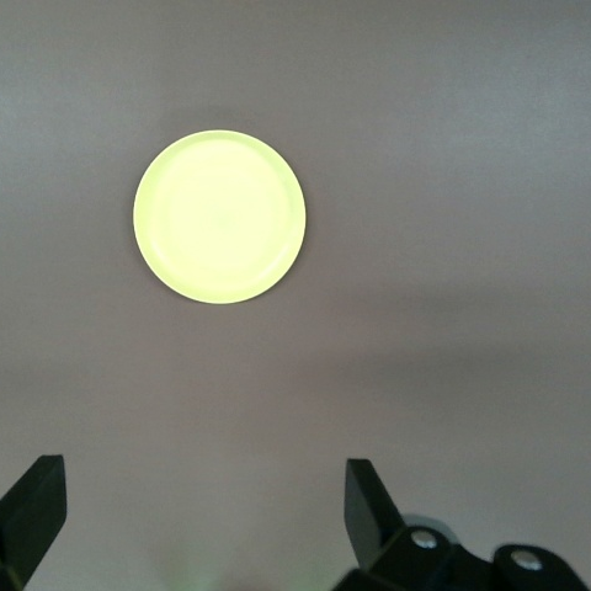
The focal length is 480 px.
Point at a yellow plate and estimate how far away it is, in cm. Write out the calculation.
Position in the image: (218, 216)
Edge pixels: (219, 131), (219, 303)
Apparent span = 303 − 131 = 172 px
Physical span ≈ 18.7 cm
Distance from the camera = focal length × physical span / apparent span = 480 × 18.7 / 172 = 52.2 cm
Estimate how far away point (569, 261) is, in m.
0.55
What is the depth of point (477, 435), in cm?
59.2
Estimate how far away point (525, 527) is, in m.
0.62
